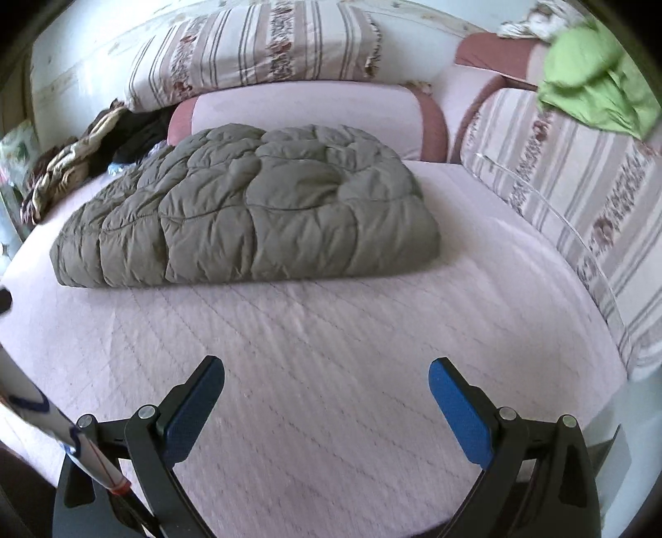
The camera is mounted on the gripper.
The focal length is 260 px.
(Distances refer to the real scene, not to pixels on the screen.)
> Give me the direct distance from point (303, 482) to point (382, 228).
0.232 m
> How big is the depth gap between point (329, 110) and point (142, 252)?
0.326 m
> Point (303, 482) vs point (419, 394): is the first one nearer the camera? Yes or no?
Yes
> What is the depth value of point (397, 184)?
0.260 m
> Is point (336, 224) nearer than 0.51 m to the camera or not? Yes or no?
Yes
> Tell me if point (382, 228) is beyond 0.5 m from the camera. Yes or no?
No
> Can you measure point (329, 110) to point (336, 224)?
0.490 m
